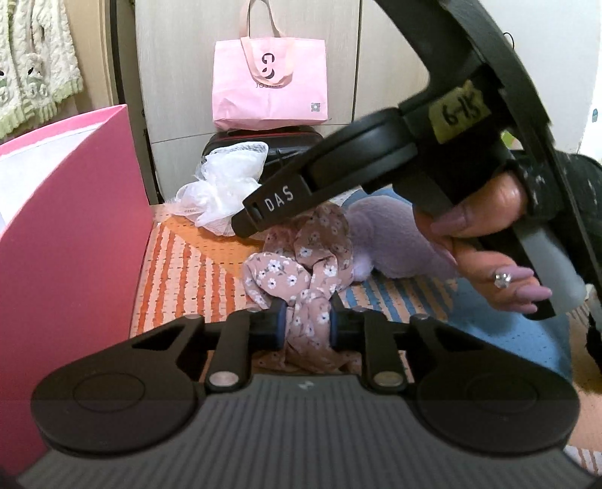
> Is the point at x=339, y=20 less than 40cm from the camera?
no
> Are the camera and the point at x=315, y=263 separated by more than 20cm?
no
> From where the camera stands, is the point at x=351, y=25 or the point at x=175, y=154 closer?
point at x=351, y=25
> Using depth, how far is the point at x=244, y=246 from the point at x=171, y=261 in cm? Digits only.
5.9
